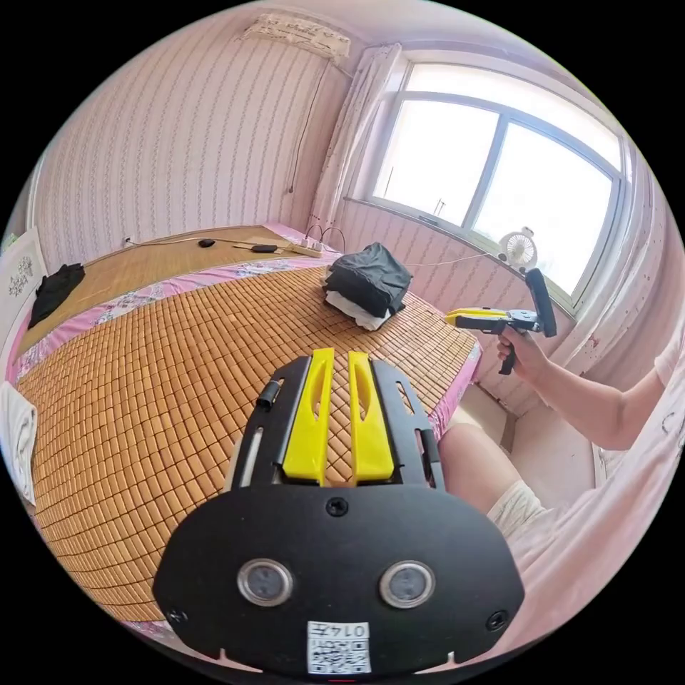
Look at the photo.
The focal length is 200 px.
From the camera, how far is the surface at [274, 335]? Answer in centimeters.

roughly 57.7 centimeters

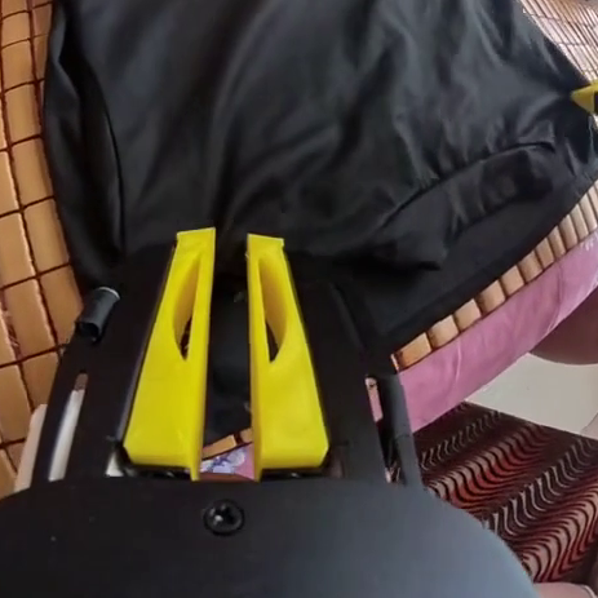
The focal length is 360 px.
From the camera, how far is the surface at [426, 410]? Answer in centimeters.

roughly 24.0 centimeters

